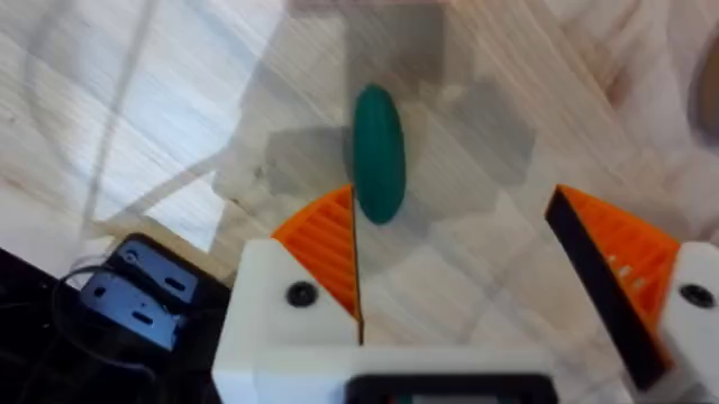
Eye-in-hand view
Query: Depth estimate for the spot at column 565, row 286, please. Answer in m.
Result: Around 0.336 metres.
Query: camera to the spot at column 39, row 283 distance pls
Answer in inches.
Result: The camera is 11.5 inches from the spot at column 39, row 283.
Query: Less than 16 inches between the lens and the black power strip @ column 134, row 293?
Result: yes
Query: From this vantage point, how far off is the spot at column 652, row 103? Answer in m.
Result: It's 0.291 metres away.
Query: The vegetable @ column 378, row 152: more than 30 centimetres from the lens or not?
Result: no
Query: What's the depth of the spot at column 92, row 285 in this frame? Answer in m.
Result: It's roughly 0.283 metres from the lens.
